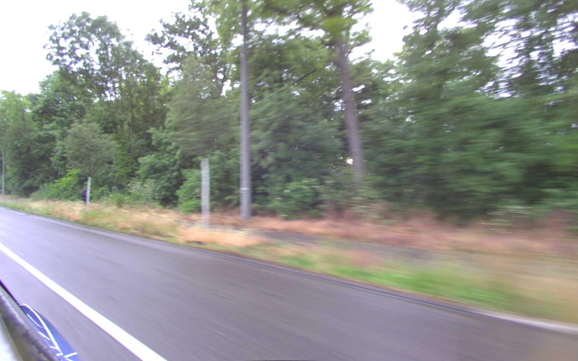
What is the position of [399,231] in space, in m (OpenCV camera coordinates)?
(3.75, 1.65, 9.78)

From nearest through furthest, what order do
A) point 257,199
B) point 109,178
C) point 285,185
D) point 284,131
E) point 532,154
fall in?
1. point 532,154
2. point 285,185
3. point 284,131
4. point 257,199
5. point 109,178

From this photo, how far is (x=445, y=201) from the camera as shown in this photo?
38.0ft

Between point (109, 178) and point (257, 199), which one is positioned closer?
point (257, 199)

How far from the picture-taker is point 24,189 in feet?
150

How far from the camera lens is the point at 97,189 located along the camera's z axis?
30275 mm

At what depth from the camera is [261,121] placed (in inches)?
601

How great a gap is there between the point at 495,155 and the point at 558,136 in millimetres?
1629

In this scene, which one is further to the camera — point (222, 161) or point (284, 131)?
point (222, 161)

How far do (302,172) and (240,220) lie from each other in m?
3.64

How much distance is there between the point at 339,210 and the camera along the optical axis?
41.9ft

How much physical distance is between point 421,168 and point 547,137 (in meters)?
4.36

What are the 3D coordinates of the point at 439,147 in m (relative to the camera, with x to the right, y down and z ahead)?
(6.21, -1.25, 12.04)

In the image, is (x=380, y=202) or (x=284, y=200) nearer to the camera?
(x=380, y=202)

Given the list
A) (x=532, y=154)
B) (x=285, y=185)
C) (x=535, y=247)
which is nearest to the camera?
(x=535, y=247)

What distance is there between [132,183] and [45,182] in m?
30.8

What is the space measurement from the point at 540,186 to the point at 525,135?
61.2 inches

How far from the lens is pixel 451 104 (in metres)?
9.65

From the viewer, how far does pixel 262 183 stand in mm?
18491

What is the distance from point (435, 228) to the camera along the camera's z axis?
9.82 m

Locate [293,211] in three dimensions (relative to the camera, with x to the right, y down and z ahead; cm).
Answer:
(43, 143, 1380)

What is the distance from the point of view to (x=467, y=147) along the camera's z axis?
34.8ft

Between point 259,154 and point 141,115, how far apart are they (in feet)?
85.5
